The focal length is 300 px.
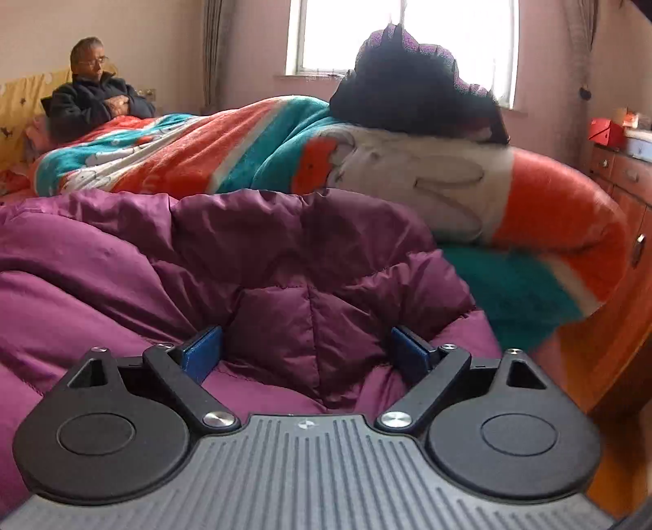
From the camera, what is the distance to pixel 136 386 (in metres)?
0.076

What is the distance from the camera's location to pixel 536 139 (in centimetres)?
107.5

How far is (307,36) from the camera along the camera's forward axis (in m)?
1.418

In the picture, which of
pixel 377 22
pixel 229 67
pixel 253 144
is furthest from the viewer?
pixel 229 67

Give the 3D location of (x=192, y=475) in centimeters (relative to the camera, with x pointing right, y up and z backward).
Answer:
(-2.2, -3.7, -4.1)

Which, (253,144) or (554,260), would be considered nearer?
(554,260)

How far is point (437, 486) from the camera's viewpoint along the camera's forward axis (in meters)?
0.039

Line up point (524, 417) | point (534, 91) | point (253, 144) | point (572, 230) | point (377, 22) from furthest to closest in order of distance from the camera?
point (377, 22), point (534, 91), point (253, 144), point (572, 230), point (524, 417)

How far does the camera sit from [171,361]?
3.14 inches

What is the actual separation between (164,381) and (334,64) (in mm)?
1821

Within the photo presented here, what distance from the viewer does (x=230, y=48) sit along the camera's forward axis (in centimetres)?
153.5

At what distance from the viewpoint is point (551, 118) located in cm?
98.1

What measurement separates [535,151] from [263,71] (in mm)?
1593

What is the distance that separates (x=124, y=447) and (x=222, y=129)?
392 mm

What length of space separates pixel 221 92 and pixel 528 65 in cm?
182.7

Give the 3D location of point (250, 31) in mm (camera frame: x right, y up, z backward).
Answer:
(-437, 1484, -1438)

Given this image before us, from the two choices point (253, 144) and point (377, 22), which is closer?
point (253, 144)

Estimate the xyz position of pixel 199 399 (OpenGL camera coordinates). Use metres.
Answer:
(-0.029, -0.032, -0.064)

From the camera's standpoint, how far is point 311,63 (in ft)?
4.905

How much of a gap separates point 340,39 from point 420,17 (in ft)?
1.572

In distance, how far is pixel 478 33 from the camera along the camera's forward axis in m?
1.021

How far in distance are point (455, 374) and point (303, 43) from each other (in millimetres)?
1941

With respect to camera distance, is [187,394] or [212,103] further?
[212,103]
